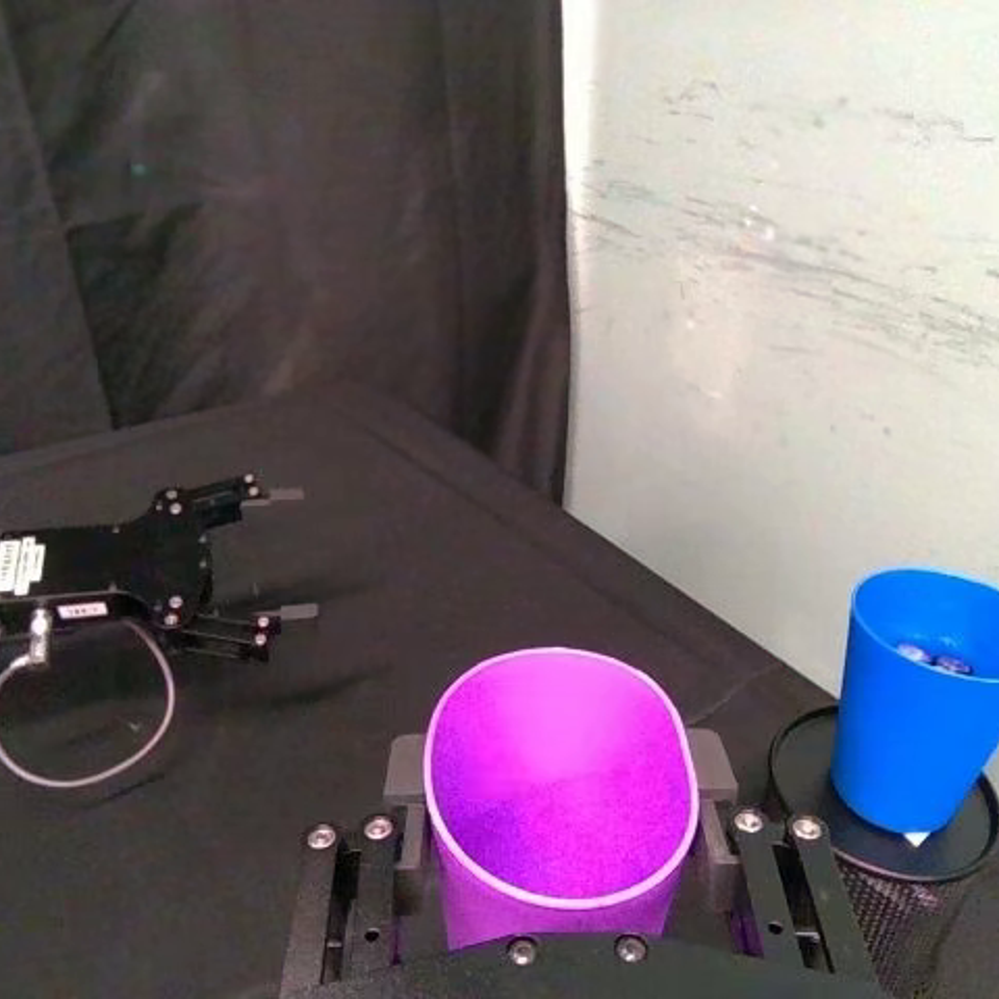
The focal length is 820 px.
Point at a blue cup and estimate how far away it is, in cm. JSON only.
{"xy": [966, 646], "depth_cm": 30.1}
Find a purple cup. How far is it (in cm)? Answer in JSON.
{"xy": [560, 779], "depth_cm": 17.2}
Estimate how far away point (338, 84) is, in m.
0.77
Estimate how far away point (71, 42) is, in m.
0.66
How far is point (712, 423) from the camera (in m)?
0.88
